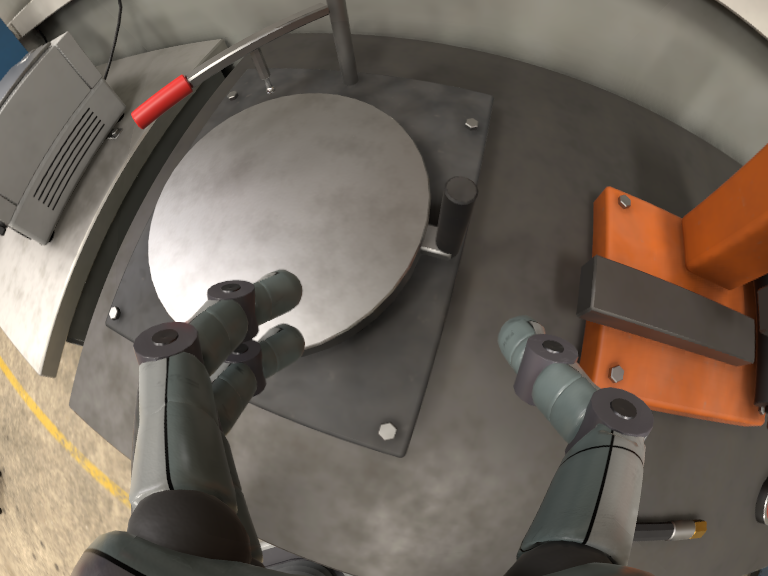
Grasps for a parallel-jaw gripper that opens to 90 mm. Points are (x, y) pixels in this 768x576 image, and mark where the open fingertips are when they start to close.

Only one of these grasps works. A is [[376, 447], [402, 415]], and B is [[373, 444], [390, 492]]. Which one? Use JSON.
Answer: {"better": "A", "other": "misses"}

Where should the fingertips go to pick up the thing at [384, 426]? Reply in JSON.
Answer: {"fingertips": [[384, 401], [391, 459]]}

